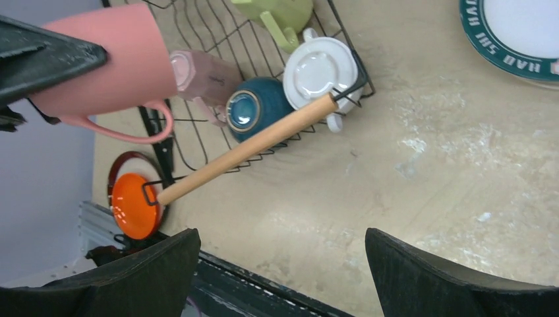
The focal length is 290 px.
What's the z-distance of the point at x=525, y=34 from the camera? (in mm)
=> about 317mm
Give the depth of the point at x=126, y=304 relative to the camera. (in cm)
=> about 7.8cm
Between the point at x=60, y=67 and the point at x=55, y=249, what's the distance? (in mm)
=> about 768mm
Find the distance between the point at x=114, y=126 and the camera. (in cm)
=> about 70.3cm
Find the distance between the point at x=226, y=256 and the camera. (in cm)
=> about 56.9cm
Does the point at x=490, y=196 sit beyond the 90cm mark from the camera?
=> no
